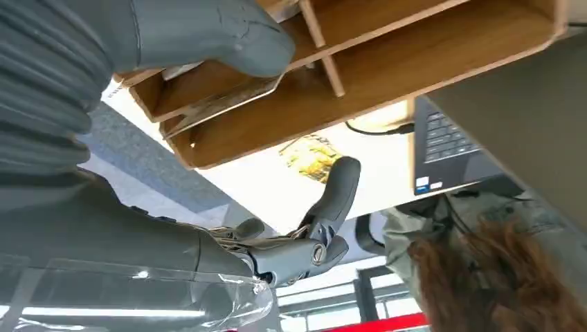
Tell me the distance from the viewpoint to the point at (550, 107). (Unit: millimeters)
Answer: 189 millimeters
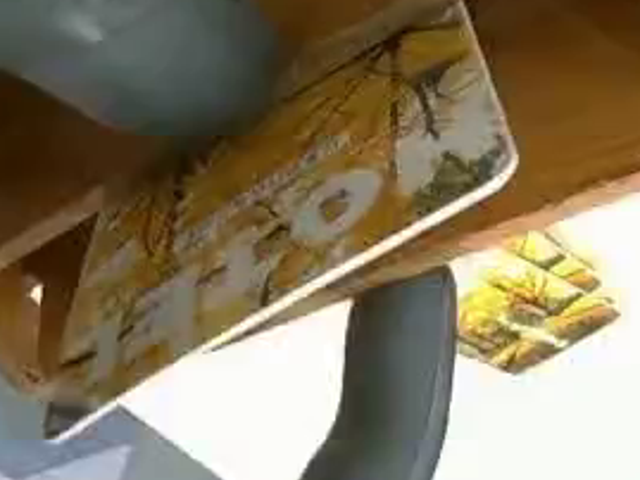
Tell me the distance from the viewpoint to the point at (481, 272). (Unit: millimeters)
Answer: 358 millimeters
